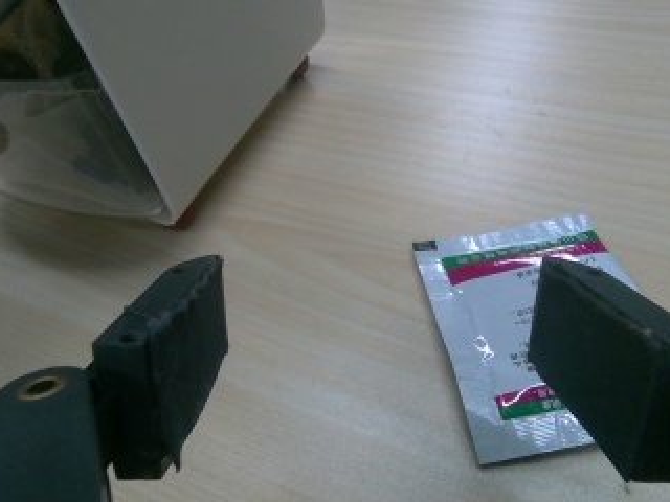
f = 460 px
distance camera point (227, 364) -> 156mm
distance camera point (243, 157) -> 224mm
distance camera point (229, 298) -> 173mm
